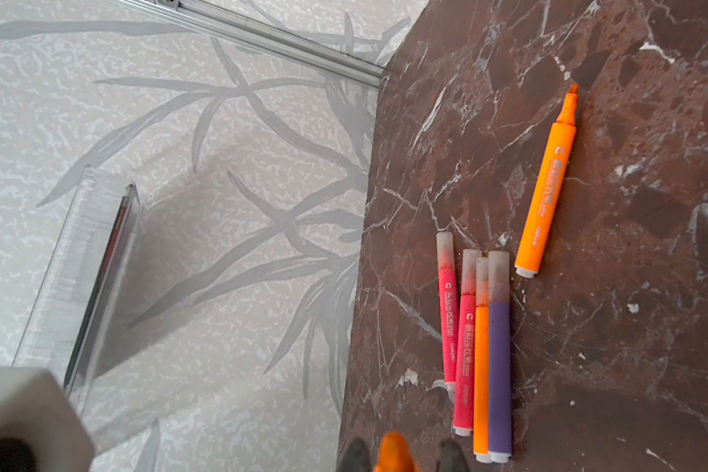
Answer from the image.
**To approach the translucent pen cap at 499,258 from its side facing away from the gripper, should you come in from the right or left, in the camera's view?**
right

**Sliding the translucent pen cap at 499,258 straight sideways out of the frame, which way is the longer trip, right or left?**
left

